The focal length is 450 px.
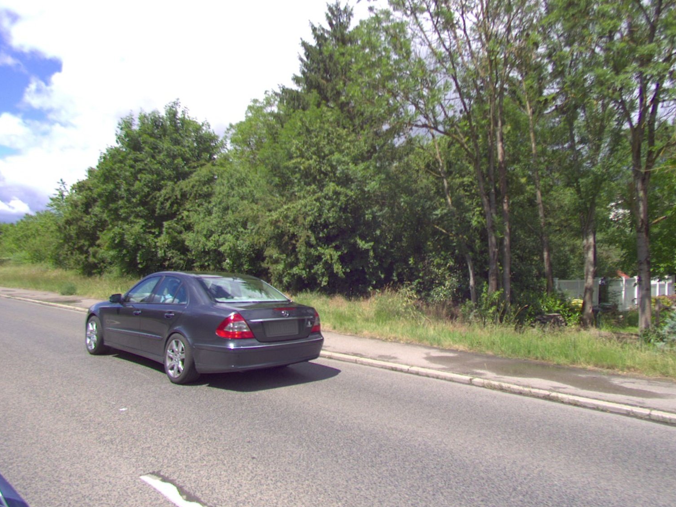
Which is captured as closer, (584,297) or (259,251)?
(584,297)

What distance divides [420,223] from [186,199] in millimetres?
12948

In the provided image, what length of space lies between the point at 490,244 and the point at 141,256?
18182mm

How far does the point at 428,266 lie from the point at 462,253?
5.93 ft

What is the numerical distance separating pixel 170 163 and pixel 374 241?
13.2 metres

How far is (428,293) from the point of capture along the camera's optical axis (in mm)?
15940

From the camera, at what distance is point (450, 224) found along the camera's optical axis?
14409 mm

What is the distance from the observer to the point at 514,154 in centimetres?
1552

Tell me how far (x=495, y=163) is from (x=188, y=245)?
14515 millimetres

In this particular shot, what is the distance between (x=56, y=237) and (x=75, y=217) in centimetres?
831

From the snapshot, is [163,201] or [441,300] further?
[163,201]

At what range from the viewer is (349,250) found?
16.8m

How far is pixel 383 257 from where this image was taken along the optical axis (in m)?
17.2

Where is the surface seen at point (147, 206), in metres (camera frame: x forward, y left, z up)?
(24.40, 10.22, 2.46)

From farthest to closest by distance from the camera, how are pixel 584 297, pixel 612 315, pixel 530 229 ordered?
pixel 530 229, pixel 612 315, pixel 584 297

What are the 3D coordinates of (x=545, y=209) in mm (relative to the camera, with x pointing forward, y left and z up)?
(27149, -12628, 2634)

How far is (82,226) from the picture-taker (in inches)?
1165

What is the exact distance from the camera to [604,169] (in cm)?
1687

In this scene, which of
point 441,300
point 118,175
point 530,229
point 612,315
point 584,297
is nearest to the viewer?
point 441,300

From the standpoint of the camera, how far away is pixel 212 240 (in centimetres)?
2138

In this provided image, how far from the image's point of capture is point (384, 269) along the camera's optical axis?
58.4 feet

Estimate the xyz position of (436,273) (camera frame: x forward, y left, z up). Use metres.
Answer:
(15.80, -3.49, -0.67)

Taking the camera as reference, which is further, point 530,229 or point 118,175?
point 118,175
